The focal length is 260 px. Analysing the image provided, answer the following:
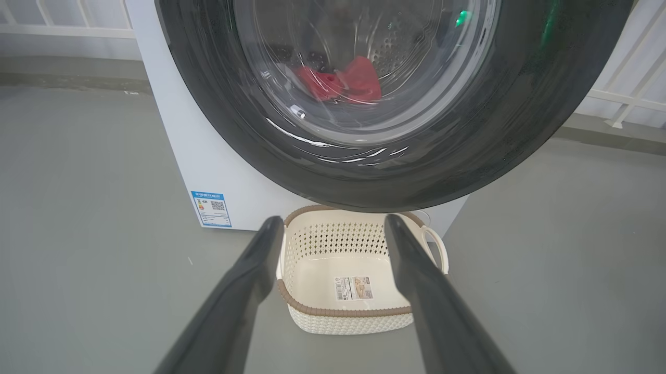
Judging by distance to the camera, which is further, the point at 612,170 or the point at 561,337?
the point at 612,170

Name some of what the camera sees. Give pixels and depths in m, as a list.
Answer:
- clothes (341,83): 0.465 m

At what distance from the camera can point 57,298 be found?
47.3 cm

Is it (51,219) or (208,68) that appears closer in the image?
(208,68)

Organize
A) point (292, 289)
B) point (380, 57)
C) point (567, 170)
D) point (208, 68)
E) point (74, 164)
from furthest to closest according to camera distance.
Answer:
point (567, 170), point (74, 164), point (292, 289), point (380, 57), point (208, 68)

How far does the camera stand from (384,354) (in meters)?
0.468

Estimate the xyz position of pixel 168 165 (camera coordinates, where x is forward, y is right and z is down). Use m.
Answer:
(0.797, -0.525, -0.108)

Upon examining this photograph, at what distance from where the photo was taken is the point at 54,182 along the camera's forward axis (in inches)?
27.53

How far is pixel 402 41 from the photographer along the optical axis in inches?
16.14

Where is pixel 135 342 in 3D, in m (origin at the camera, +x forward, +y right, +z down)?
(0.437, -0.354, 0.255)

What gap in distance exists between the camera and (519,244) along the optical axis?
2.326ft

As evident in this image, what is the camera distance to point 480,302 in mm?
566

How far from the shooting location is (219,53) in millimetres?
340

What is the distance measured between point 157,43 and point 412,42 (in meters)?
0.382

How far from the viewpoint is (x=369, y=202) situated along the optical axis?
0.389 meters

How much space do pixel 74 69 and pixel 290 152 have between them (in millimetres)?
1413

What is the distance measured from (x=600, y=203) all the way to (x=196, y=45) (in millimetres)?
1323

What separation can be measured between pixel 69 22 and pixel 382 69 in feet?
4.824
